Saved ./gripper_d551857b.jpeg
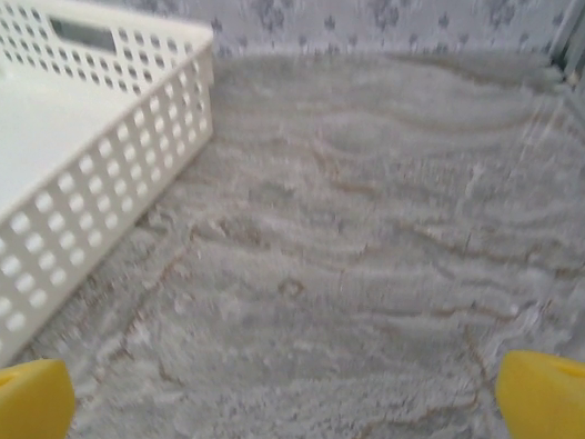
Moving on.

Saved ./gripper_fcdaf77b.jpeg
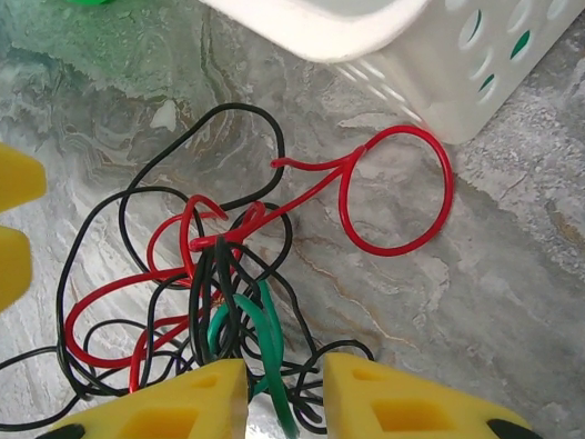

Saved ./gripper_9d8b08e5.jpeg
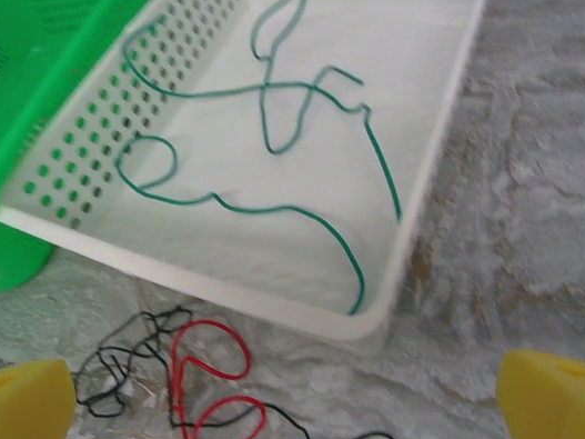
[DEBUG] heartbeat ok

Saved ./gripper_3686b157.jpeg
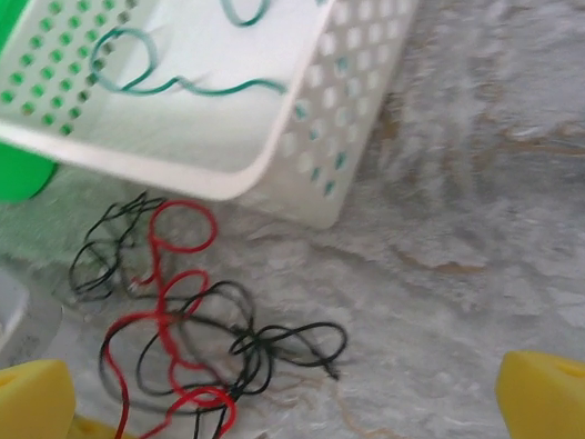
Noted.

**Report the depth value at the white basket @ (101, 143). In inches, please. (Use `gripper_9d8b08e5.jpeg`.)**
12.8 inches

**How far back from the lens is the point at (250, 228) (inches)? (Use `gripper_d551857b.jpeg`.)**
11.1 inches

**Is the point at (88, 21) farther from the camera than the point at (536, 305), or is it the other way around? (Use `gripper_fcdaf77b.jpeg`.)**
the point at (88, 21)

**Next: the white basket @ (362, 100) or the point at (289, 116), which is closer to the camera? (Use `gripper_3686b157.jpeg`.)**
the point at (289, 116)

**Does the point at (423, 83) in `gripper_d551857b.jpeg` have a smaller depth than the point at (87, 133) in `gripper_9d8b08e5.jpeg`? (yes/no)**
no

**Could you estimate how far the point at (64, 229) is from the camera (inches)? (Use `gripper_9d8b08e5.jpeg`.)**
9.2 inches

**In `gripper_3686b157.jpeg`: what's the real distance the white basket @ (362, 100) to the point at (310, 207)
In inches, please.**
2.3 inches

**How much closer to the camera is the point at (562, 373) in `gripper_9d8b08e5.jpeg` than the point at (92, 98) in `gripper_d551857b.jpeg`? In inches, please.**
11.2 inches

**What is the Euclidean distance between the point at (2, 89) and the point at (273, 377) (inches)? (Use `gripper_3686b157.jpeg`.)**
10.3 inches

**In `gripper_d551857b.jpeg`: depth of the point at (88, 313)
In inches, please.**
9.5 inches

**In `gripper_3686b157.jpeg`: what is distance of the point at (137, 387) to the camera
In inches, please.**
9.5 inches

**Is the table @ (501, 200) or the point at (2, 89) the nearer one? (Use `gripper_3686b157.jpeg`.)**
the table @ (501, 200)

